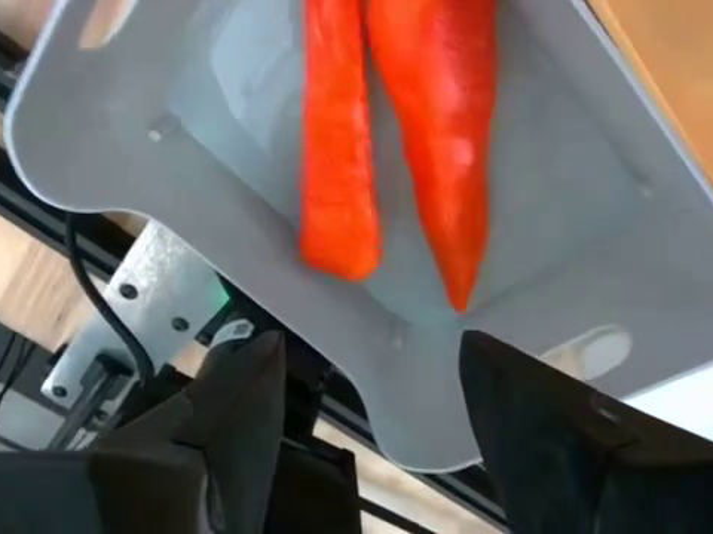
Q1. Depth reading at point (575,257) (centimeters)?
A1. around 21.9 centimetres

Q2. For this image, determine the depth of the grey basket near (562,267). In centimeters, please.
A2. around 22.2 centimetres

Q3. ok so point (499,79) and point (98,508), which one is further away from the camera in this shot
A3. point (499,79)

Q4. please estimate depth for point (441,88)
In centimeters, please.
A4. around 16.6 centimetres

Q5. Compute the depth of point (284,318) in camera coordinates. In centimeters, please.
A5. around 19.9 centimetres

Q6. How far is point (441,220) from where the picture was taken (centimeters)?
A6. around 19.8 centimetres

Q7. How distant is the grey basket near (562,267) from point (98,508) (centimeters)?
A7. around 21.8 centimetres

